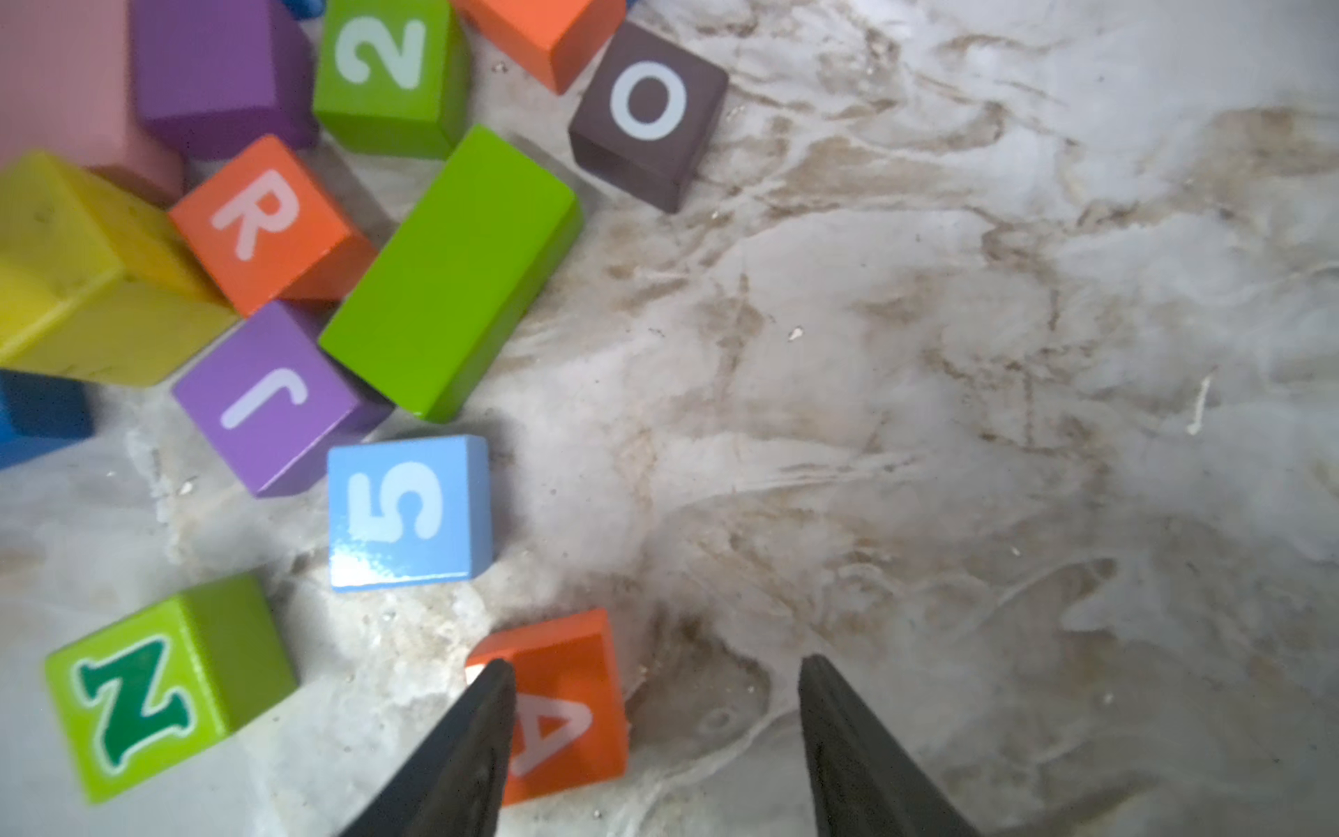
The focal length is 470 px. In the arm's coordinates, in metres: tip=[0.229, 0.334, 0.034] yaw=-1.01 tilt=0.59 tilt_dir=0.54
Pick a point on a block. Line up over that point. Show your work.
Block: pixel (573, 695)
Where the gripper would land: (661, 651)
Error right in the picture ≈ -0.019 m
Error up in the picture ≈ -0.004 m
Picture right, in the arm's axes = (cos(yaw), sin(yaw)) = (cos(-1.01), sin(-1.01)) = (0.532, -0.847)
Picture up, in the arm's axes = (-sin(yaw), cos(yaw)) = (0.847, 0.532)
Move = error right * picture right + error up * picture up = -0.019 * (0.532, -0.847) + (-0.004) * (0.847, 0.532) = (-0.013, 0.014) m
New position = tip + move = (0.229, 0.334) + (-0.013, 0.014) = (0.216, 0.348) m
Distance to move = sqrt((-0.013)^2 + 0.014^2) = 0.019 m
Lined up before the move (within 0.02 m)? 0.019 < 0.02, so yes
